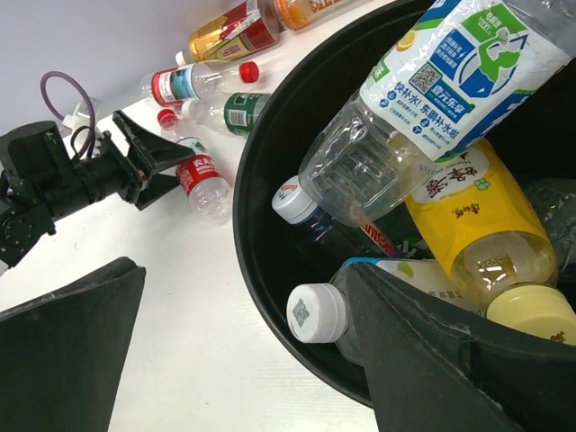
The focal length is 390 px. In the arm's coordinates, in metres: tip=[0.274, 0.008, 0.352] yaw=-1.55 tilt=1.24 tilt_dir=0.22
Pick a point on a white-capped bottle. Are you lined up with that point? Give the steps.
White-capped bottle: pixel (319, 312)
Going straight down, the gripper lands at: (304, 281)
Offset right in the image ≈ 0.008 m
Offset up in the image ≈ -0.016 m
Image right, in the arm's axes = (cos(yaw), sin(yaw)) = (cos(-1.55), sin(-1.55)) = (0.021, -1.000)
Image up, in the arm's axes = (-sin(yaw), cos(yaw)) = (1.000, 0.021)
Move = offset right × image right + offset up × image up = 0.008 × (0.021, -1.000) + (-0.016) × (1.000, 0.021) = (-0.016, -0.008) m
Goal = tip + move = (0.274, 0.008) + (-0.016, -0.008) = (0.258, 0.000) m
Distance to move = √((-0.016)² + (-0.008)²) = 0.018 m
Lined up (within 0.02 m)? 0.018 < 0.02, so yes
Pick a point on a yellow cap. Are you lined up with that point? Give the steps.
Yellow cap: pixel (537, 315)
Going straight down, the gripper lands at: (304, 281)
Offset right in the image ≈ 0.097 m
Offset up in the image ≈ -0.019 m
Image right, in the arm's axes = (cos(yaw), sin(yaw)) = (cos(-1.55), sin(-1.55)) = (0.021, -1.000)
Image up, in the arm's axes = (-sin(yaw), cos(yaw)) = (1.000, 0.021)
Move = offset right × image right + offset up × image up = 0.097 × (0.021, -1.000) + (-0.019) × (1.000, 0.021) = (-0.017, -0.097) m
Goal = tip + move = (0.274, 0.008) + (-0.017, -0.097) = (0.257, -0.089) m
Distance to move = √((-0.017)² + (-0.097)²) = 0.098 m
Lined up (within 0.02 m)? 0.098 ≥ 0.02, so no
